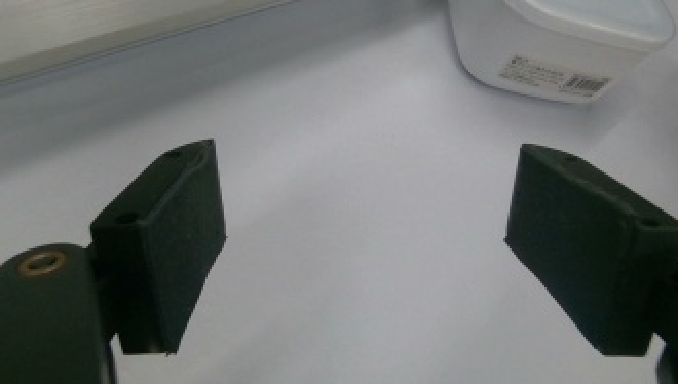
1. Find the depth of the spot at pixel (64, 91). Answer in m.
0.205
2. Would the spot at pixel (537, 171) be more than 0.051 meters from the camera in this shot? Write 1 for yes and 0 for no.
1
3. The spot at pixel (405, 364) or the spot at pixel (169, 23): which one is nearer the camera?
spot at pixel (405, 364)
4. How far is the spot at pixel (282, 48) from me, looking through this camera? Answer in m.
0.257
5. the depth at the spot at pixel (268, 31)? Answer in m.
0.260
